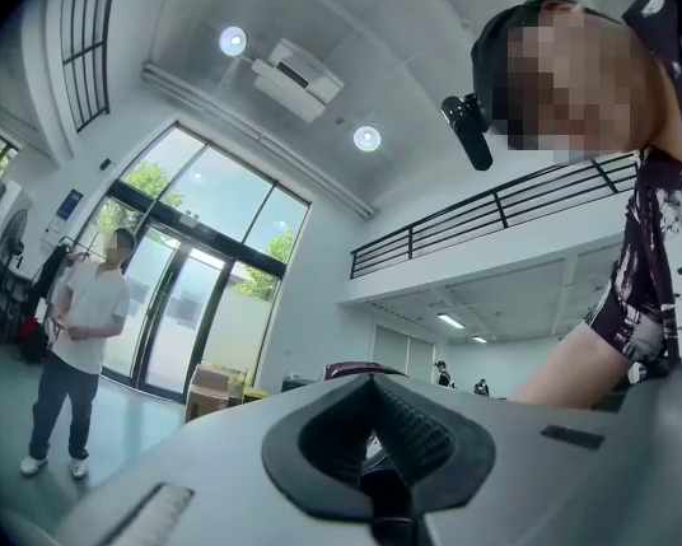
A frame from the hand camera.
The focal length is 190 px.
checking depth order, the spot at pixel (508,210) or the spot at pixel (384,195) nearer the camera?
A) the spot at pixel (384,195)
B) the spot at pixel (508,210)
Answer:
B
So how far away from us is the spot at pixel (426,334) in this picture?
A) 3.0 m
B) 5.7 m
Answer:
B
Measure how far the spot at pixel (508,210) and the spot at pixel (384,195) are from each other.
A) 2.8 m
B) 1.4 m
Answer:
A
